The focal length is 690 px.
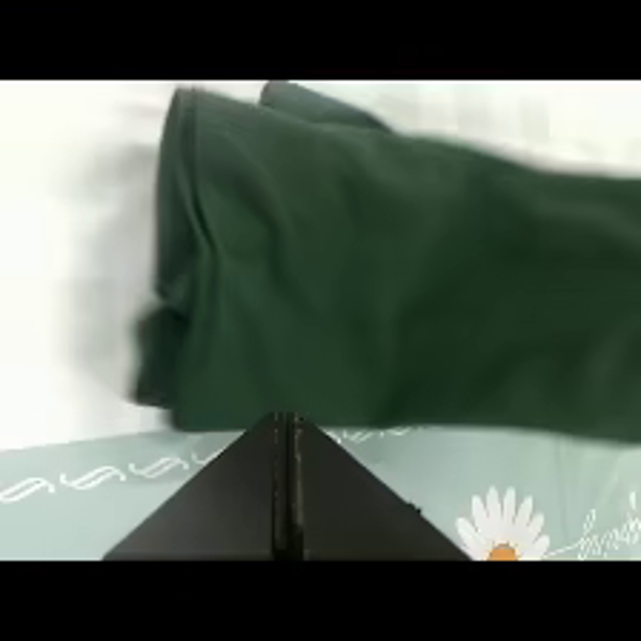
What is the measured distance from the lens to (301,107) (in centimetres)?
41.6

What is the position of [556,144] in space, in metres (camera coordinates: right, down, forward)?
(0.216, -0.157, 0.575)

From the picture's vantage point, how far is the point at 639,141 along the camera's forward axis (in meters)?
0.651

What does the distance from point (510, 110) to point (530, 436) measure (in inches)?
10.12

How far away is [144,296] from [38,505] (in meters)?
0.114

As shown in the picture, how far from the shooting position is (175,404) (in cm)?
35.0

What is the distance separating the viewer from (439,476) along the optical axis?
1.538 ft

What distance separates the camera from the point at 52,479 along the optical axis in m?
0.324

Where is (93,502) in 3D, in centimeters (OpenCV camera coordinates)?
(-10.0, 8.3, 33.3)

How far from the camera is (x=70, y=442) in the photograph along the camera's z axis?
330 mm

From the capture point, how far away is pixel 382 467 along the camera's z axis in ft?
1.442

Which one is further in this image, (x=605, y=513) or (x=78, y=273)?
(x=605, y=513)

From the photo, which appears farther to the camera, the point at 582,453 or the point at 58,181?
the point at 582,453

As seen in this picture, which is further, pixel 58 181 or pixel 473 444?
pixel 473 444

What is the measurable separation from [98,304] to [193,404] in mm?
69

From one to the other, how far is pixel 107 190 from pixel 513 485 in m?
0.358

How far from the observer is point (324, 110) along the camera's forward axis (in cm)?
42.8

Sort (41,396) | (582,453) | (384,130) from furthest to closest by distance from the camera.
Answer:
(582,453)
(384,130)
(41,396)

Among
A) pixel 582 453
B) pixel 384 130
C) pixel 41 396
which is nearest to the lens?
pixel 41 396

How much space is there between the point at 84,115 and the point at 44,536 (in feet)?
0.676

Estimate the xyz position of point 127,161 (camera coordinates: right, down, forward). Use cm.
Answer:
(-8.9, -8.8, 35.7)

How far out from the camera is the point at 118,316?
348 mm

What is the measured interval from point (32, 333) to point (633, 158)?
56.7 centimetres
